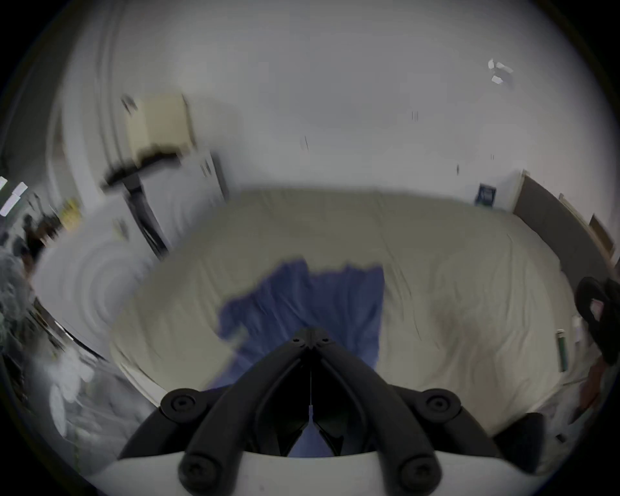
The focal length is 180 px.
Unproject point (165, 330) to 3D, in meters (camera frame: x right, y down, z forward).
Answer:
(-0.390, 0.222, 0.362)

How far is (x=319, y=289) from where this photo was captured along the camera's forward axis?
17.61 inches

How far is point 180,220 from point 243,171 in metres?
0.567

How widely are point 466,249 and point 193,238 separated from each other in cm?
104.6

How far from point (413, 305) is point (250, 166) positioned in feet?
3.988

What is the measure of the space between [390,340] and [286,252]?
376mm

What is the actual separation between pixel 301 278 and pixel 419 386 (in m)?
0.378

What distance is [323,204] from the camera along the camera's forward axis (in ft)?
2.528

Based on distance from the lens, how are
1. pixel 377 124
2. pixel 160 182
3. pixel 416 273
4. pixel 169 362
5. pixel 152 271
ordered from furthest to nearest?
pixel 377 124 > pixel 160 182 > pixel 152 271 > pixel 416 273 > pixel 169 362

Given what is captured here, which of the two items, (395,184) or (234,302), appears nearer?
(234,302)

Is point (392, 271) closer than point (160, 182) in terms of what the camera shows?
Yes

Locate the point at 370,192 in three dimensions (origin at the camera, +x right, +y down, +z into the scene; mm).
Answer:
(296, -277, 847)

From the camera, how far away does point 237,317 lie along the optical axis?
402 mm

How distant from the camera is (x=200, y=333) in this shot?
0.365 meters

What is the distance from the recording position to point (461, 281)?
1.355 ft

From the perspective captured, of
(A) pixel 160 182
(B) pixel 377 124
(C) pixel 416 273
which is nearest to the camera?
(C) pixel 416 273

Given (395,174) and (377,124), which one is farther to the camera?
(395,174)

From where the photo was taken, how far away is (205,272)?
518 mm

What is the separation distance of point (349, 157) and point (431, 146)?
1.708 feet

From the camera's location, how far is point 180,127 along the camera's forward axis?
2.899 feet

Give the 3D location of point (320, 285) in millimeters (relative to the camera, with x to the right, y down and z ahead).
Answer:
(26, 92, 457)

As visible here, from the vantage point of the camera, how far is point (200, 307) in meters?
0.420

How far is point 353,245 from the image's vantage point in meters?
0.557
